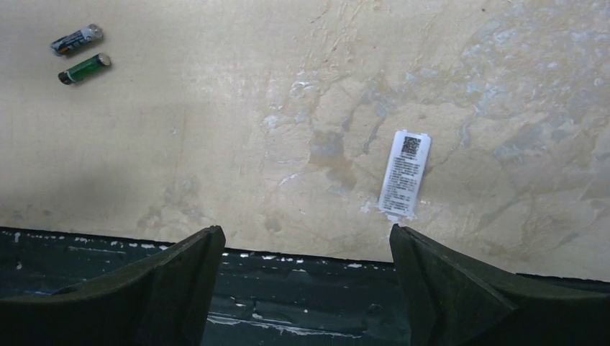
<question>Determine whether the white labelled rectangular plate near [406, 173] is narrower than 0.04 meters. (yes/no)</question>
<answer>Yes</answer>
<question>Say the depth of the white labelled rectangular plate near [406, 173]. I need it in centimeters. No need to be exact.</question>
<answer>Looks like 21 centimeters.</answer>
